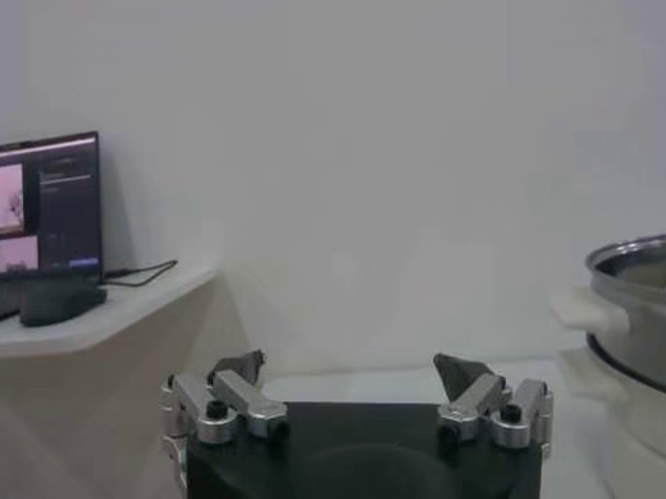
Please report the distance between the lens and pixel (578, 187). Report lengths in cm. 67.6
How far do you reckon pixel (255, 303) is from pixel (578, 187) (cm)? 55.5
Say whether pixel (88, 378) is located less than 200 cm from the camera that shot this. Yes.
Find the distance between pixel (569, 141) and the camera. Report lengths in cm. 67.0
